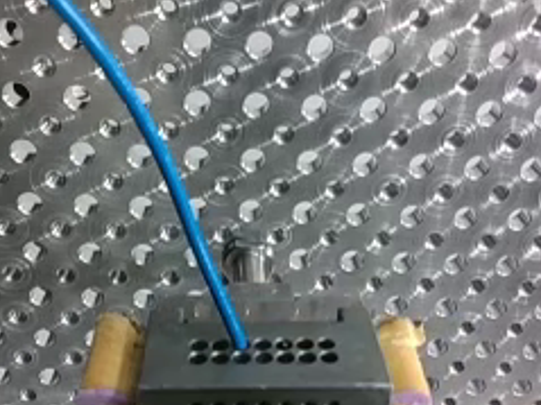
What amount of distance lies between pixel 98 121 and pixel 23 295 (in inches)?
3.13

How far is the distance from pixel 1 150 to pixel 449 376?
20.1 cm

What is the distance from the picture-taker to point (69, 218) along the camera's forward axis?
24.8 cm

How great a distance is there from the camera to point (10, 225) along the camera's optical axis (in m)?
0.249

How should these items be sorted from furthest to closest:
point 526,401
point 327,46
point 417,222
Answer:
1. point 526,401
2. point 417,222
3. point 327,46

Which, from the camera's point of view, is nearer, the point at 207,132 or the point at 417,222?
the point at 207,132

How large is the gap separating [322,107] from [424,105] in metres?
0.035

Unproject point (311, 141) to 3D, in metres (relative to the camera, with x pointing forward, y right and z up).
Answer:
(0.241, 0.014, 0.021)

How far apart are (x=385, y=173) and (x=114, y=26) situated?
10.6cm

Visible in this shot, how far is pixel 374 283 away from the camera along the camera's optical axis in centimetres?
27.0

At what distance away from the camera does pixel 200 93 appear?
0.759ft

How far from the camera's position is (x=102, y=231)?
0.251m

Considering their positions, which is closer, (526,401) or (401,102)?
(401,102)

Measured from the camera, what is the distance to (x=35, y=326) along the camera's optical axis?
0.880 ft

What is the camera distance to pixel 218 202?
0.249 metres

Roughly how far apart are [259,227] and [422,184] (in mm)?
61

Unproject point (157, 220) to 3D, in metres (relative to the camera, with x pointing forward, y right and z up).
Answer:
(0.250, -0.042, -0.007)

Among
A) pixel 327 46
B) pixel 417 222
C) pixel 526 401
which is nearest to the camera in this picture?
pixel 327 46

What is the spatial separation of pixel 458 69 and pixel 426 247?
0.068 meters

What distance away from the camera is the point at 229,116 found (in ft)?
0.771

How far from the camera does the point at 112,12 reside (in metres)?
0.219

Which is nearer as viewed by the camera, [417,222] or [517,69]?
[517,69]

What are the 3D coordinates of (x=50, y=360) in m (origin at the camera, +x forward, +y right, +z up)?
(0.276, -0.091, -0.065)
